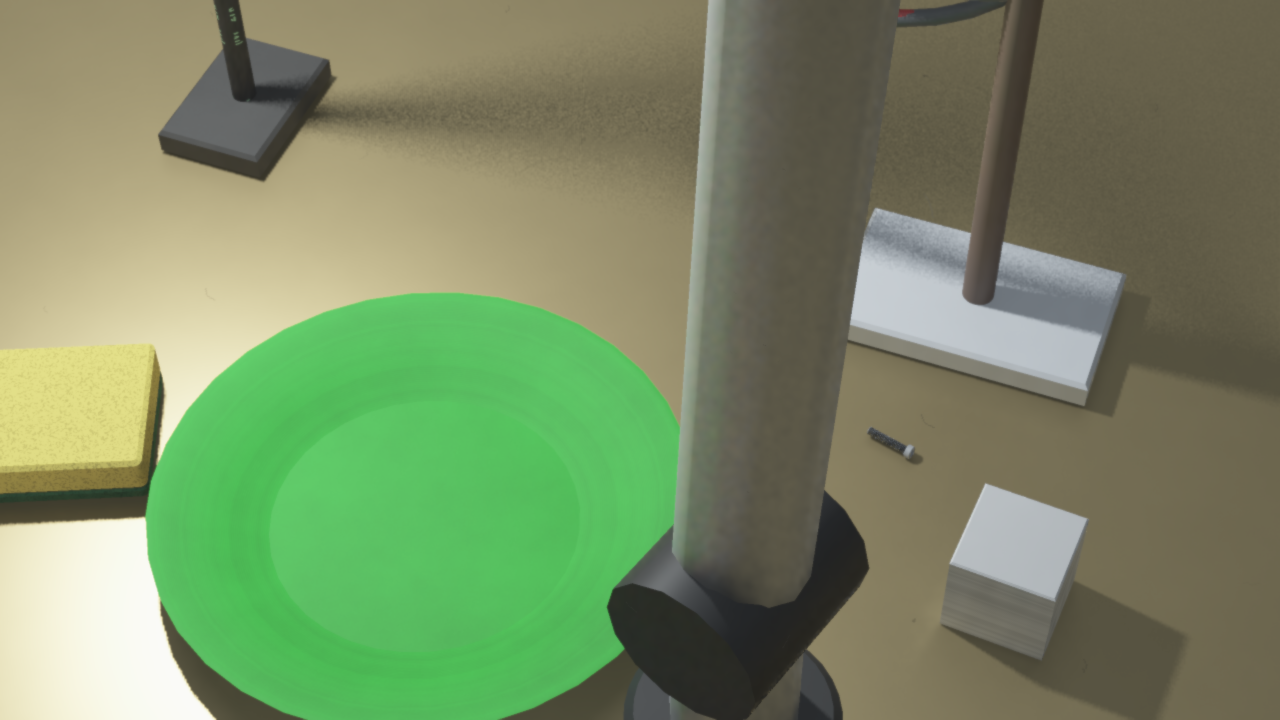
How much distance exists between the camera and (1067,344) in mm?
1039

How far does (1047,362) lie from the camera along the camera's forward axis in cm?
103.2

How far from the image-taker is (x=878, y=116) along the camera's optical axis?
24.29 inches

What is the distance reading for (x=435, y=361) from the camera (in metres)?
1.04

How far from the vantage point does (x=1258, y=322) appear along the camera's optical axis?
42.00 inches

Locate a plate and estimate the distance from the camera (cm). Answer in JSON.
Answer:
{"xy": [412, 509], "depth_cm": 99.4}

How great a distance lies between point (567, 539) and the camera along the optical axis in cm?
98.3

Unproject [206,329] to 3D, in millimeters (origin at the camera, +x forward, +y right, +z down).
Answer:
(1070, -209, -15)

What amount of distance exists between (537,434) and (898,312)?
182mm

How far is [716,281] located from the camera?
2.174 feet

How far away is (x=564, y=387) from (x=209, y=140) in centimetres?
24.6

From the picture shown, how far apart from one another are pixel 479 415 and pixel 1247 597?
353 millimetres

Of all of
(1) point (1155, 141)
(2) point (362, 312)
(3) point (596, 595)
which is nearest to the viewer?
(3) point (596, 595)

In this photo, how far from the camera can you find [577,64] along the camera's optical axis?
3.904ft

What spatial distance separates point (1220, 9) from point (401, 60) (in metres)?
0.45

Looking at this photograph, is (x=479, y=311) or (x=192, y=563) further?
(x=479, y=311)

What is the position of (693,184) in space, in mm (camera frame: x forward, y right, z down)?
(1131, 27, -89)

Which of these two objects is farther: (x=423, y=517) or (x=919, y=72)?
(x=919, y=72)
